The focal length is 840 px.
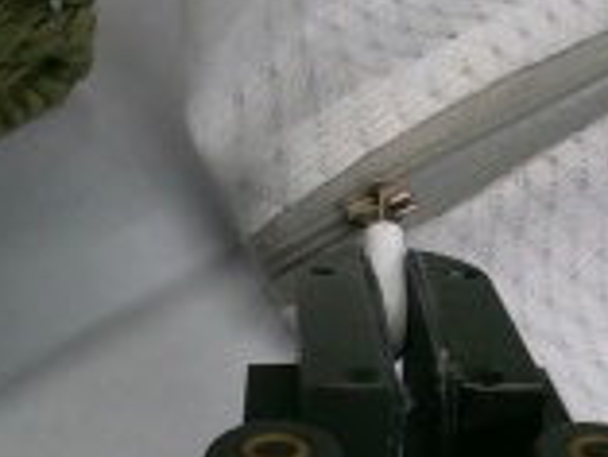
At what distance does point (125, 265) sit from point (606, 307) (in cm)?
7.1

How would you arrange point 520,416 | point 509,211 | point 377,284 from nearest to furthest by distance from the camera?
point 520,416, point 377,284, point 509,211

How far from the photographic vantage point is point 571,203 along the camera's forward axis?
133mm

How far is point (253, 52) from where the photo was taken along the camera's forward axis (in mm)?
110

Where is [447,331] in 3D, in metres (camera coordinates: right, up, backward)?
(0.014, -0.010, -0.084)

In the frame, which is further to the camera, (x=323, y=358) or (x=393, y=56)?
(x=393, y=56)

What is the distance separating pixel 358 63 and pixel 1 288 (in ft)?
0.189

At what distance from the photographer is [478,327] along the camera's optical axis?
0.085 meters

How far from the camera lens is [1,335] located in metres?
0.114

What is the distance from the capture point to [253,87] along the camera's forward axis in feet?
0.355

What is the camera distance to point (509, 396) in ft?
0.244

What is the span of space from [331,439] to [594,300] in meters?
0.066

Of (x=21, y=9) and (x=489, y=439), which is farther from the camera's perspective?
(x=21, y=9)

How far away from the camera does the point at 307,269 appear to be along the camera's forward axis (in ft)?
0.330

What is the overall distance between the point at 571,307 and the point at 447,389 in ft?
0.172

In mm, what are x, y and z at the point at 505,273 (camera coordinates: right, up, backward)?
(29, -7, -122)

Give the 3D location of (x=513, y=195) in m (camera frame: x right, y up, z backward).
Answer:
(0.032, 0.005, -0.129)

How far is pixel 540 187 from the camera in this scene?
0.132 metres

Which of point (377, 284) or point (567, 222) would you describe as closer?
point (377, 284)

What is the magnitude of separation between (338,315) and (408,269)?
1.4 centimetres

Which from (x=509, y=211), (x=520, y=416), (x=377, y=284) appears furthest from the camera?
(x=509, y=211)

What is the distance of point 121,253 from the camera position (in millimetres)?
125
